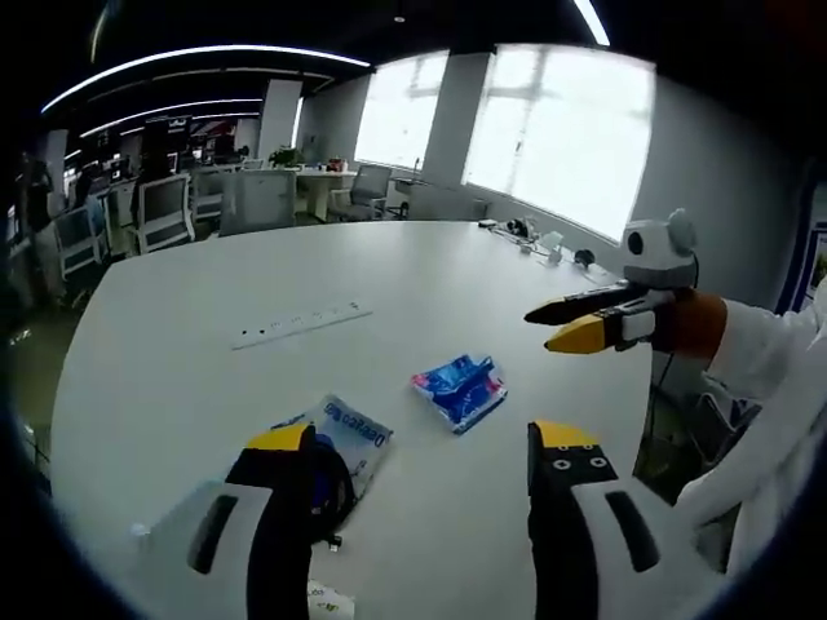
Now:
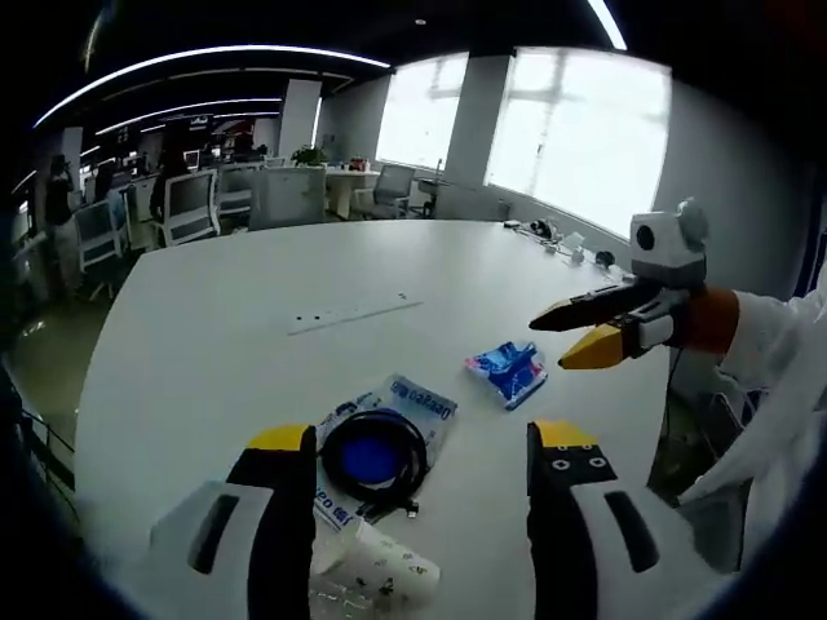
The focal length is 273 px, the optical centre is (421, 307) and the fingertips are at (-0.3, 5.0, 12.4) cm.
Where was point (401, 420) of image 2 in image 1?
[327, 448]
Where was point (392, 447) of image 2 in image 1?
[322, 474]
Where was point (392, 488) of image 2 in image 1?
[320, 517]
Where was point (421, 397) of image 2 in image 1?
[355, 421]
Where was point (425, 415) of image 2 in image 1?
[357, 441]
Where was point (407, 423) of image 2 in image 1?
[333, 451]
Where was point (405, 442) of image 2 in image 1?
[332, 470]
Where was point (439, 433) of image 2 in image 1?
[372, 462]
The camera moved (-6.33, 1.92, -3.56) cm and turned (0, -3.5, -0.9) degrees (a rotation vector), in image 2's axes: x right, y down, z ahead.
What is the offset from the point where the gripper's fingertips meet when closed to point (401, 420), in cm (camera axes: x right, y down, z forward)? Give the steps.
Match in image 1: (327, 448)
Lens distortion: too large to triangulate
Depth ≈ 30.7 cm
Right of the camera ≈ -2.4 cm
Down from the camera ≈ 13.5 cm
From the fingertips = (right, down, depth) − fingertips = (-2.4, 13.5, 30.7) − (-0.3, 5.0, 12.4) = (-2.1, 8.5, 18.3) cm
Would closing now pinch that exact spot? no
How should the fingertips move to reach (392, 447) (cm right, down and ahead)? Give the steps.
Match in image 1: (322, 474)
Lens distortion: too large to triangulate
Depth ≈ 27.5 cm
Right of the camera ≈ -3.3 cm
Down from the camera ≈ 15.6 cm
From the fingertips = (right, down, depth) − fingertips = (-3.3, 15.6, 27.5) − (-0.3, 5.0, 12.4) = (-3.0, 10.6, 15.1) cm
Would closing now pinch that exact spot? no
